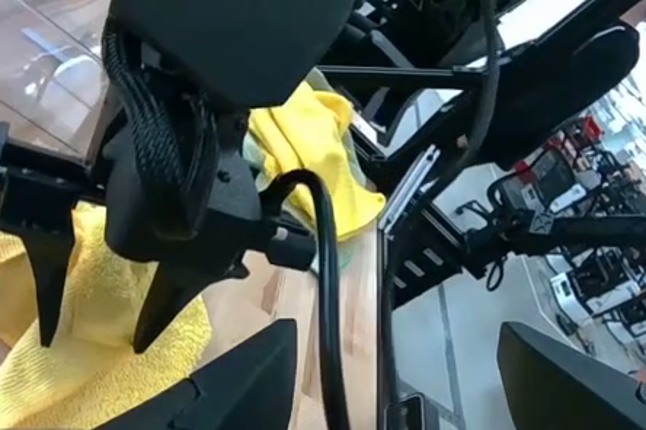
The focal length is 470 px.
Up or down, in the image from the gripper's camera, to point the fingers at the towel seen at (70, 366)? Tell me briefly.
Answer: I'd say down.
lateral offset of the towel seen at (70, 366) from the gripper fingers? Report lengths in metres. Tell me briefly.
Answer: It comes to 0.176 m to the left.
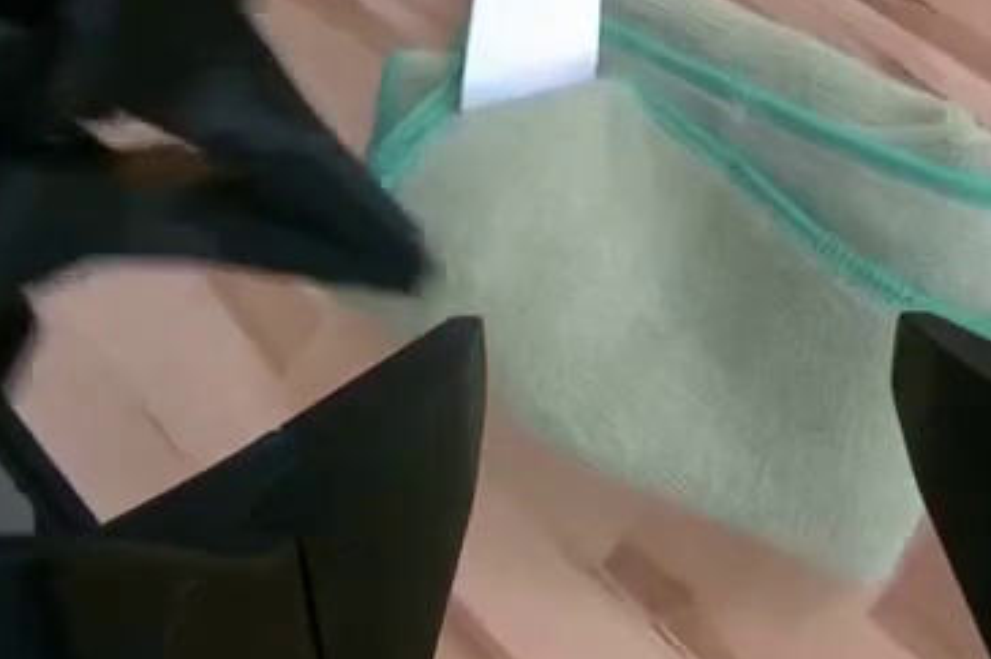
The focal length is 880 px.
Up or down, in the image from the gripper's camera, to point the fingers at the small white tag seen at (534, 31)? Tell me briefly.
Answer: I'd say up.
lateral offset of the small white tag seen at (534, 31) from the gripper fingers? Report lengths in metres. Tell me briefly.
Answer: It comes to 0.032 m to the left.
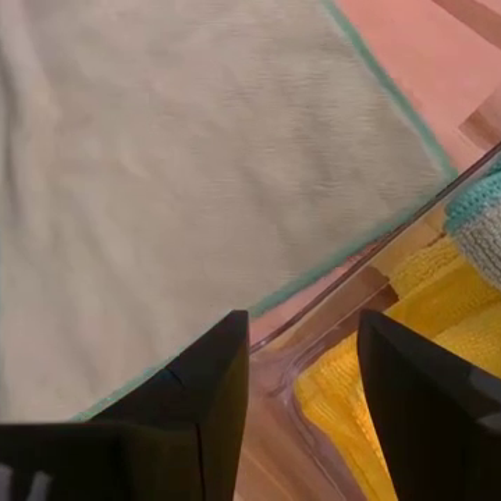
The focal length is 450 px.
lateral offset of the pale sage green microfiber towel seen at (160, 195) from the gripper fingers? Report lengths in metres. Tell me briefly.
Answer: It comes to 0.074 m to the left.
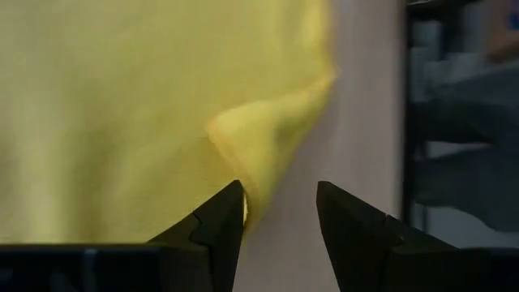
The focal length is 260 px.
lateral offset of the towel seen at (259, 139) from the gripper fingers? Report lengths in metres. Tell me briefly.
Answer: It comes to 0.011 m to the left.
